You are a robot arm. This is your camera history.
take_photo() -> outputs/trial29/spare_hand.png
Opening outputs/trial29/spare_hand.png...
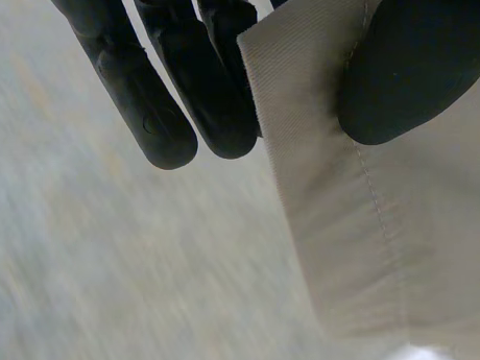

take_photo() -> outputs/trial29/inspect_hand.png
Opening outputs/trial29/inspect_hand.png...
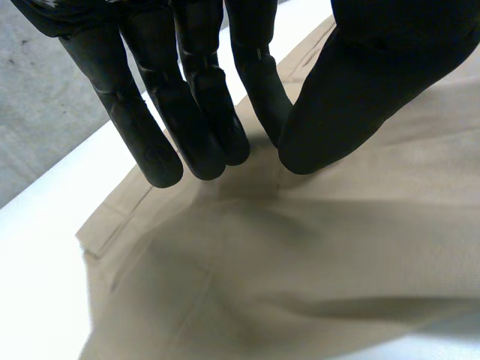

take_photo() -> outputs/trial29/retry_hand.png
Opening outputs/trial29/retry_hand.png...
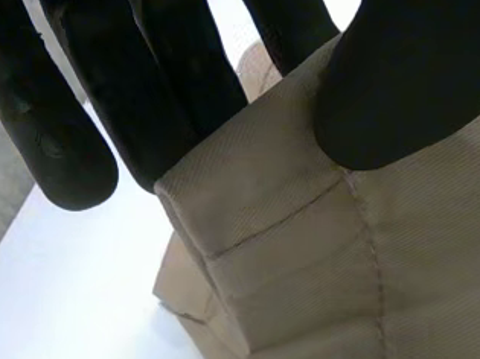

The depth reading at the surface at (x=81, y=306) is 349 millimeters.
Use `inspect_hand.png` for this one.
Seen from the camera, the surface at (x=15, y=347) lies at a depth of 180 millimeters.
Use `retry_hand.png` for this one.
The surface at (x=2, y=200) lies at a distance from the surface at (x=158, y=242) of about 280 millimeters.
